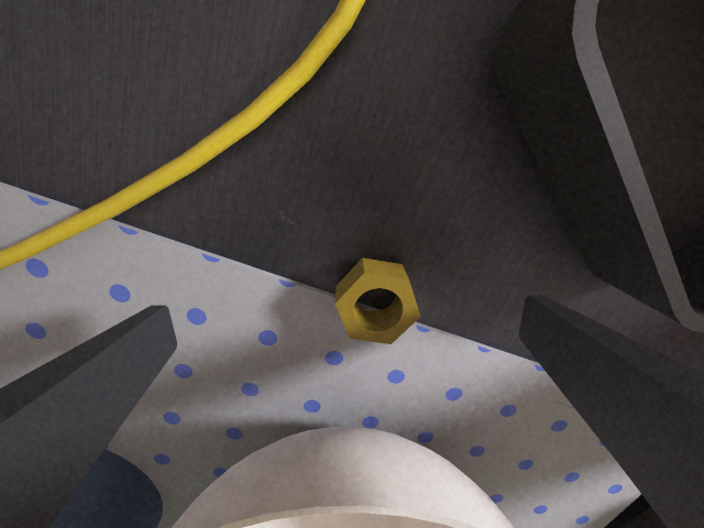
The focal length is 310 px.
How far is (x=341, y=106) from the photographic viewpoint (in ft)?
0.32

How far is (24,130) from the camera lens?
0.10 m

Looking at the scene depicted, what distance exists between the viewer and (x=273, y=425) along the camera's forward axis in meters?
0.14

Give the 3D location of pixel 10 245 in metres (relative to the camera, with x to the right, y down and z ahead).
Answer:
(-0.118, -0.006, 0.108)

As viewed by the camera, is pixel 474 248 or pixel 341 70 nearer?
pixel 341 70

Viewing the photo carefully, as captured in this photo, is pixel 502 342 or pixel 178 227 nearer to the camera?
pixel 178 227

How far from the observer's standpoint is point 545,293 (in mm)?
123

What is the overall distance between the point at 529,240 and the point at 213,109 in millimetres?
116

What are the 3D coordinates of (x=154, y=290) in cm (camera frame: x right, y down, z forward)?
(-7.3, 1.0, 11.6)

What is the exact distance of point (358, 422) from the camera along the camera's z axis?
144 mm

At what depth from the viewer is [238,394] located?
0.445 feet

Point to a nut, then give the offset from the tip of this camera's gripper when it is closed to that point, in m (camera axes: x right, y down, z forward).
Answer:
[382, 319], offset (0.012, 0.003, 0.017)

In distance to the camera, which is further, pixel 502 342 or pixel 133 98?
pixel 502 342

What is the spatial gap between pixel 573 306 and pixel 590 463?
95 mm

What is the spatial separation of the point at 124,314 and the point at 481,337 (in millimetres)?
141

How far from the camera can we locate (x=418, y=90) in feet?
0.31

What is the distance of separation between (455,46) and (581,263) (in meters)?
0.09

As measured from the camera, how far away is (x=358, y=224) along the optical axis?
0.11 meters
